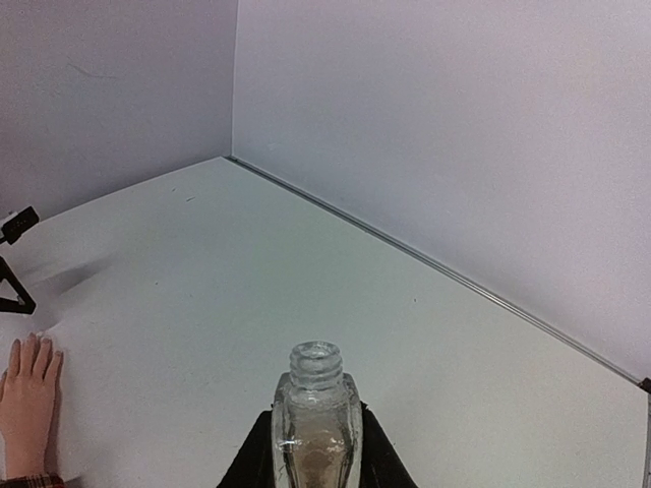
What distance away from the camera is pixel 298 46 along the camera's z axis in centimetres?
66.7

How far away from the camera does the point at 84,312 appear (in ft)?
1.38

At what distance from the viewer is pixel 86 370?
1.151ft

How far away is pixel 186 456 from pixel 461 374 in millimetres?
351

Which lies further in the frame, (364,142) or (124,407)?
(364,142)

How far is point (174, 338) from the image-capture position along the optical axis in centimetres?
41.9

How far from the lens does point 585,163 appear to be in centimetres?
40.7

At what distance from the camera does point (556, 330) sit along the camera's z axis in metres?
0.51

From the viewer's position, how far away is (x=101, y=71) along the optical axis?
22.42 inches

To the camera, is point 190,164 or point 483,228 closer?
point 483,228

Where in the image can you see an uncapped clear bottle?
[317,406]

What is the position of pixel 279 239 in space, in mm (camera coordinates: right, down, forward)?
(-69, -10, 621)

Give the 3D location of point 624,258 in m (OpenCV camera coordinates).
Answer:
(0.479, 0.022, 0.404)

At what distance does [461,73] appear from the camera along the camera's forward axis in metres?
0.48

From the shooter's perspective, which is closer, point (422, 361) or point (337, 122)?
point (422, 361)

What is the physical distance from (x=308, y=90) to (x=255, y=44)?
0.21 meters

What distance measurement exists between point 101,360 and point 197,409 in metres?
0.15

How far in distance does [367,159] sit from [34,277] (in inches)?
25.76
